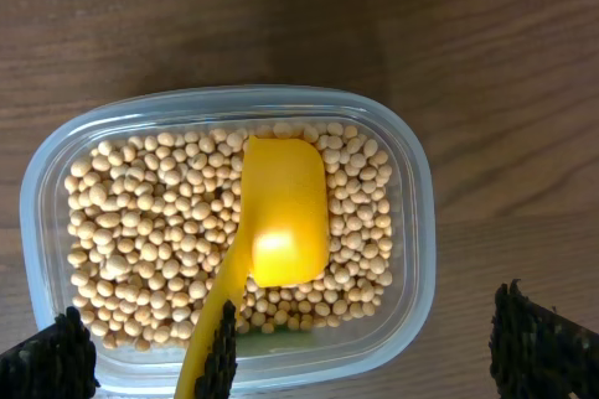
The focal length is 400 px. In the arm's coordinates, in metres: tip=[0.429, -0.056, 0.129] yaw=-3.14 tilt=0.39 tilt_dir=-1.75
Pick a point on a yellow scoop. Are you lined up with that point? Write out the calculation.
Yellow scoop: at (279, 247)
Spot straight below the gripper: (268, 279)
Error right in the picture ≈ 0.004 m
Error up in the picture ≈ 0.014 m
Picture right, in the arm's axes = (cos(yaw), sin(yaw)) = (cos(-3.14), sin(-3.14)) = (-1.000, -0.002)
Picture up, in the arm's axes = (-sin(yaw), cos(yaw)) = (0.002, -1.000)
Move = error right · picture right + error up · picture up = 0.004 · (-1.000, -0.002) + 0.014 · (0.002, -1.000) = (-0.004, -0.014) m
Goal = tip + move = (0.429, -0.056) + (-0.004, -0.014) = (0.425, -0.070) m
Distance to move = √((-0.004)² + (-0.014)²) = 0.015 m
Lined up (within 0.02 m)? 0.015 < 0.02, so yes
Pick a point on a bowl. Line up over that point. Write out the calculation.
Bowl: at (285, 358)
Spot straight below the gripper: (268, 279)
Error right in the picture ≈ 0.008 m
Error up in the picture ≈ -0.036 m
Picture right, in the arm's axes = (cos(yaw), sin(yaw)) = (cos(-3.14), sin(-3.14)) = (-1.000, -0.002)
Picture up, in the arm's axes = (-sin(yaw), cos(yaw)) = (0.002, -1.000)
Move = error right · picture right + error up · picture up = 0.008 · (-1.000, -0.002) + (-0.036) · (0.002, -1.000) = (-0.008, 0.036) m
Goal = tip + move = (0.429, -0.056) + (-0.008, 0.036) = (0.421, -0.020) m
Distance to move = √((-0.008)² + 0.036²) = 0.037 m
Lined up already (within 0.02 m)? 0.037 ≥ 0.02, so no
